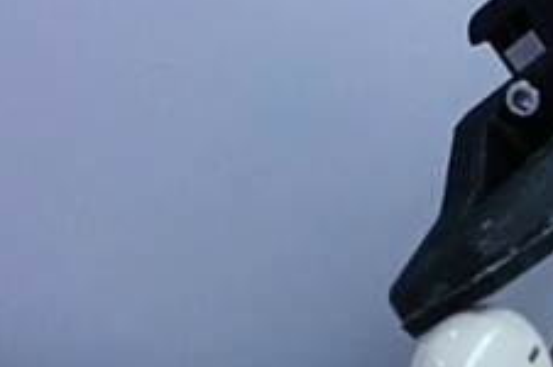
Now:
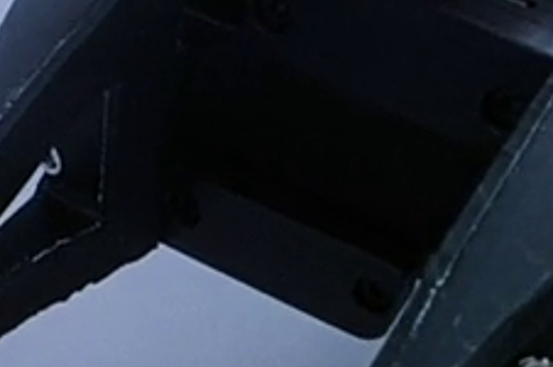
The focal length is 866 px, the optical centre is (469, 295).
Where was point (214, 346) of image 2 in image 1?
[214, 318]
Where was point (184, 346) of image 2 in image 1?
[184, 314]
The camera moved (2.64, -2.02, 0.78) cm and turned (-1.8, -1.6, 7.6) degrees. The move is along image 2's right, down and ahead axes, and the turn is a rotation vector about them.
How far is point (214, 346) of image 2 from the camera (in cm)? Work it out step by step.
In image 1: (214, 318)
Lens distortion: too large to triangulate
Depth by eye ≈ 80.1 cm
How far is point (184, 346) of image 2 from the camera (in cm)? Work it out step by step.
In image 1: (184, 314)
Lens distortion: too large to triangulate
Depth by eye ≈ 80.3 cm
